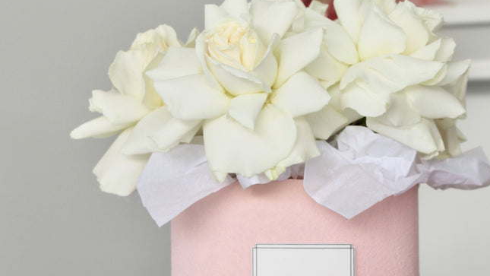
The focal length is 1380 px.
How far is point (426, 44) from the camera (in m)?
0.888
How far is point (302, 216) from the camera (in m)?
0.879
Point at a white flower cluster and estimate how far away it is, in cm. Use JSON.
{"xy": [280, 85], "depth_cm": 85.7}
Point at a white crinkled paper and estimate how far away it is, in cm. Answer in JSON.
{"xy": [321, 176], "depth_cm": 87.1}
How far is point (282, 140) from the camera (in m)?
0.837
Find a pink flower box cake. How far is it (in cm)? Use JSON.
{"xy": [290, 204], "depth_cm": 88.0}
